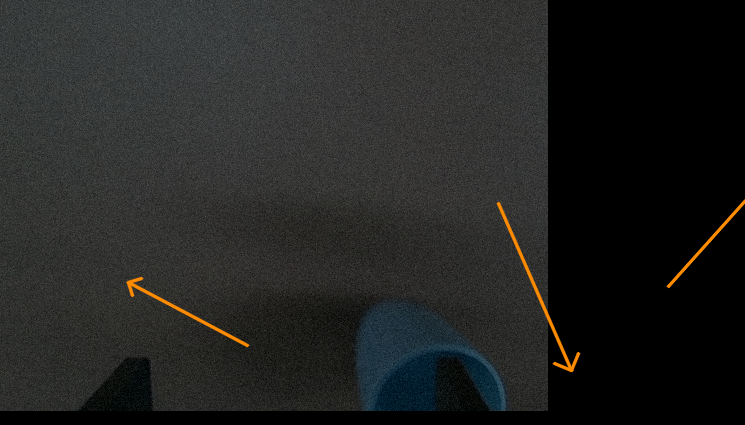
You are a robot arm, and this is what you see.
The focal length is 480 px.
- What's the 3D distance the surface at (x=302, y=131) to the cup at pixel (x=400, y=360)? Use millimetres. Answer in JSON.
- {"estimate_mm": 165}
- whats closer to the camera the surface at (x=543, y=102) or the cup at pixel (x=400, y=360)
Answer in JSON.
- {"estimate": "cup at pixel (x=400, y=360)"}
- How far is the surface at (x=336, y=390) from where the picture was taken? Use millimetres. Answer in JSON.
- {"estimate_mm": 364}
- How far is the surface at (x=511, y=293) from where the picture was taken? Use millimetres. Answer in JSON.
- {"estimate_mm": 349}
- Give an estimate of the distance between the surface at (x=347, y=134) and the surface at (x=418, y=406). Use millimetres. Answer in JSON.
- {"estimate_mm": 184}
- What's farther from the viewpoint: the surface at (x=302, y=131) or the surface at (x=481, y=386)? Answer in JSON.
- {"estimate": "surface at (x=302, y=131)"}
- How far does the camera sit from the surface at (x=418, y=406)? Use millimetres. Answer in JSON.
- {"estimate_mm": 301}
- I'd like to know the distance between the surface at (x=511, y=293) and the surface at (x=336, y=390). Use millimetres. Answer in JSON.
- {"estimate_mm": 151}
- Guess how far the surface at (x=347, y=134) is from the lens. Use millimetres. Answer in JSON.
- {"estimate_mm": 332}
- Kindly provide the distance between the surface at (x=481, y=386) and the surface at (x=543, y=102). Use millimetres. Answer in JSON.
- {"estimate_mm": 202}
